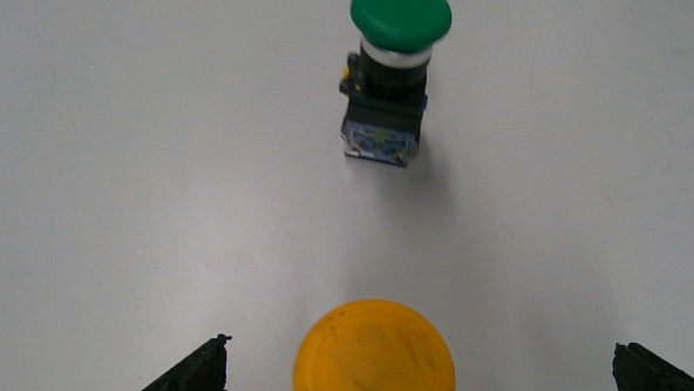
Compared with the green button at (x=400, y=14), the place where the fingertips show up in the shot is lower.
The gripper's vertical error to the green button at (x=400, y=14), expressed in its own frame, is 6cm up.
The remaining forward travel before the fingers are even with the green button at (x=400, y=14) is 12cm.
